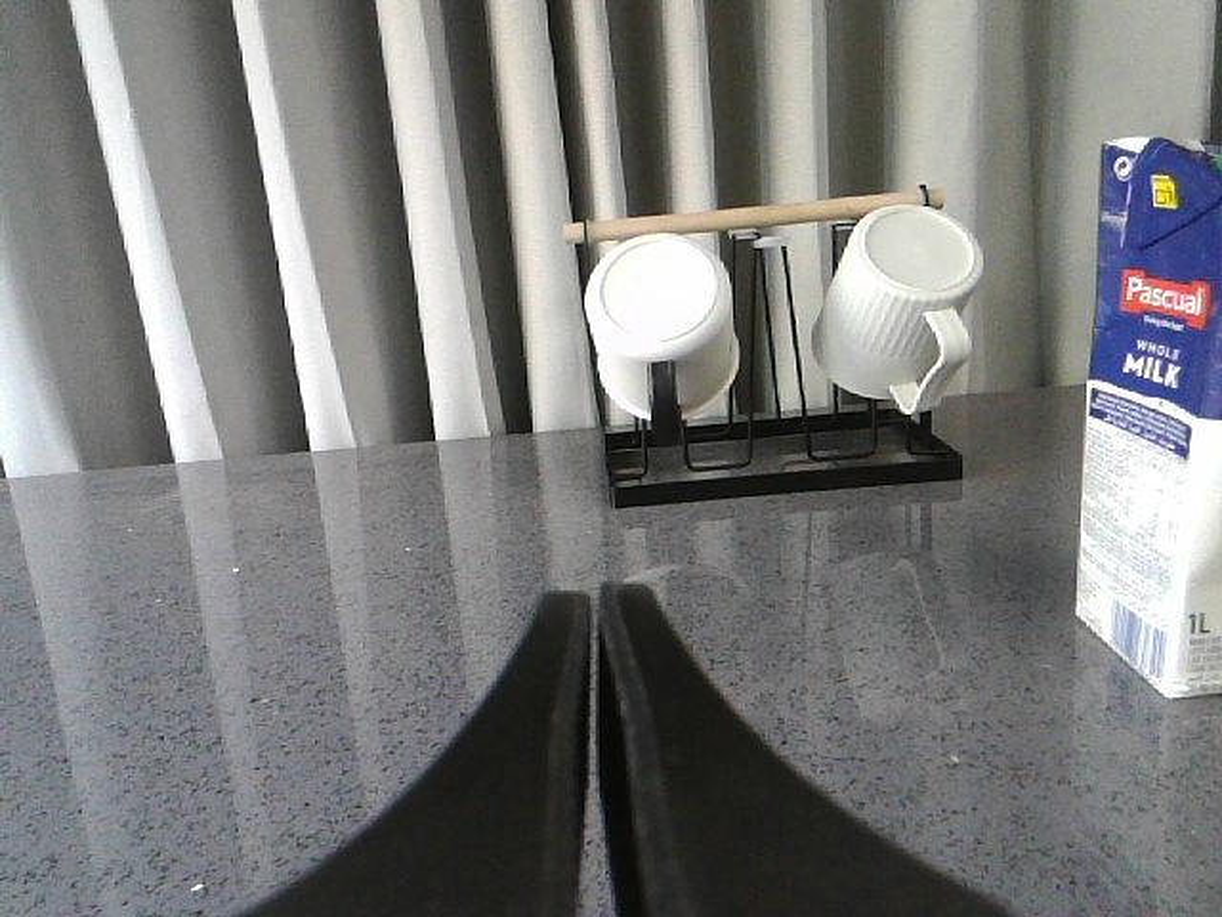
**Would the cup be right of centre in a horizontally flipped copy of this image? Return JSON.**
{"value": "no"}

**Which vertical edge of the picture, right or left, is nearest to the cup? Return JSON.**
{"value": "right"}

